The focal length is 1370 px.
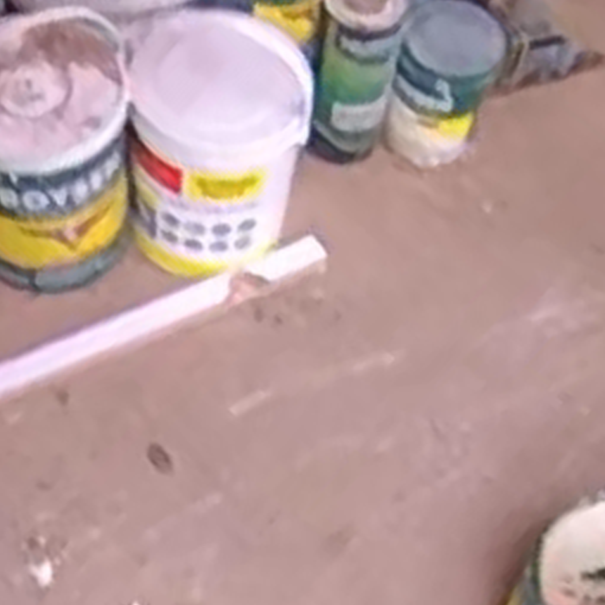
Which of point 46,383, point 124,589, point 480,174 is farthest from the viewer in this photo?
point 480,174

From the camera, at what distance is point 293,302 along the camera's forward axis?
143.9 cm

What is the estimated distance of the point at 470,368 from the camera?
140.4cm

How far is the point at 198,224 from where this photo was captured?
138.1 centimetres

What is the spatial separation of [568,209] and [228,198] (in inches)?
16.31

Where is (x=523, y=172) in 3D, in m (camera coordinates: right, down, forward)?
(0.241, -0.141, 1.561)

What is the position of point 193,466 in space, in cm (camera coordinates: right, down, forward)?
(-10.6, 15.9, 132.5)

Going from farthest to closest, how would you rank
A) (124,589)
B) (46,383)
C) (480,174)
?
(480,174) > (46,383) > (124,589)

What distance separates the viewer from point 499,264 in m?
1.487

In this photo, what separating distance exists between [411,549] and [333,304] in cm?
28.6

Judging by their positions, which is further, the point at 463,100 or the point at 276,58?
the point at 463,100

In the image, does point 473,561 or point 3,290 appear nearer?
point 473,561

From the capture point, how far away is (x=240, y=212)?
4.495 feet

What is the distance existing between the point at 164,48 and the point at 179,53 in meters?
0.017

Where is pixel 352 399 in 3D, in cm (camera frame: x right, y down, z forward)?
(5.0, 9.8, 137.9)

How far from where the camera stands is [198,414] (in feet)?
4.460

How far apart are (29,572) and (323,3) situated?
24.77 inches

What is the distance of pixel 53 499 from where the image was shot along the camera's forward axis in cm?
127.9

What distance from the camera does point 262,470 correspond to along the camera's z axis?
1.330 m

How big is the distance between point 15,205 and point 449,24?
1.716ft

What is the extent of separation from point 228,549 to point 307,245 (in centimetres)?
35.2

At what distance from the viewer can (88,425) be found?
1330mm
